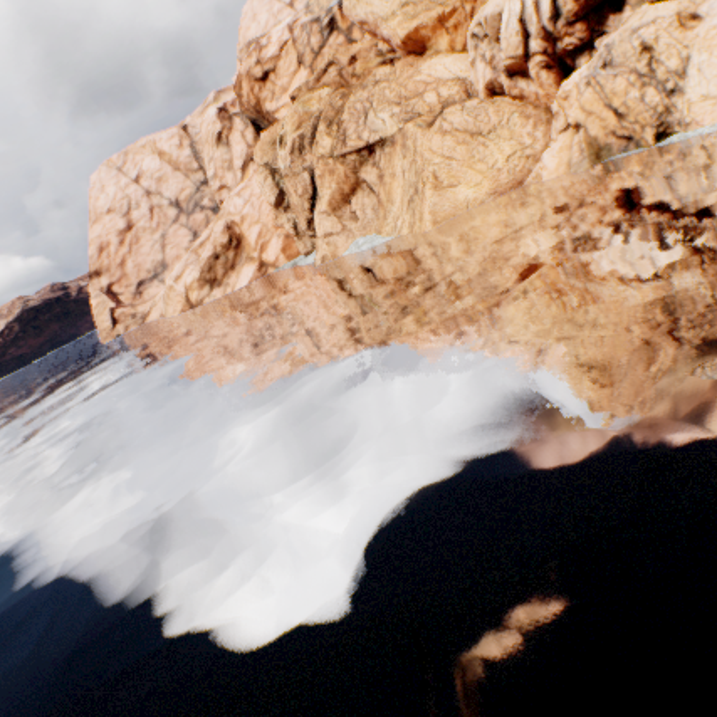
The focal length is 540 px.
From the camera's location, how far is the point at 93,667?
33.9 ft

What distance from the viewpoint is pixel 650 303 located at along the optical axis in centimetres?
1502

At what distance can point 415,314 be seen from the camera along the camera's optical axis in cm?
2281

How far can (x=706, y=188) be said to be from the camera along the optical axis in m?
21.8

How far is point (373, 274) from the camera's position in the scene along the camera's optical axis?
114ft

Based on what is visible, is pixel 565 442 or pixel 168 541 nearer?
pixel 565 442

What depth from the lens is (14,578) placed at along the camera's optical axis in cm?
1559

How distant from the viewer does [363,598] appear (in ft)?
30.2

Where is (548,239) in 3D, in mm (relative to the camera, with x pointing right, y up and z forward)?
(8062, 5194, 24676)

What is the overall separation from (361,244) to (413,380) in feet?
106

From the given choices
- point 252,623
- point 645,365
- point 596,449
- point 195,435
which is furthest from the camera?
point 195,435

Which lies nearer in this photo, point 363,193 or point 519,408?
point 519,408

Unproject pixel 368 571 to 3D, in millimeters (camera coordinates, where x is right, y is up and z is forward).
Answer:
(118, -3827, 9761)

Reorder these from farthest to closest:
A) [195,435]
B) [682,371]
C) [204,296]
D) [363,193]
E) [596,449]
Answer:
[204,296], [363,193], [195,435], [682,371], [596,449]

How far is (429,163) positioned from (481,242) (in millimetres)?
16672

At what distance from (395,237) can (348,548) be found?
121 feet

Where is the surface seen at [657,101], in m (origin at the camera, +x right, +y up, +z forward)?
(16.13, 14.13, 31.86)

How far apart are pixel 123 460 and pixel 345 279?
2079cm

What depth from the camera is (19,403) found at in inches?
2251

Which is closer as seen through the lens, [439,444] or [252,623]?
[252,623]

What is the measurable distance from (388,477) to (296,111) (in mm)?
50411

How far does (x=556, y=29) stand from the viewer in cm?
3847

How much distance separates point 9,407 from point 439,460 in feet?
208
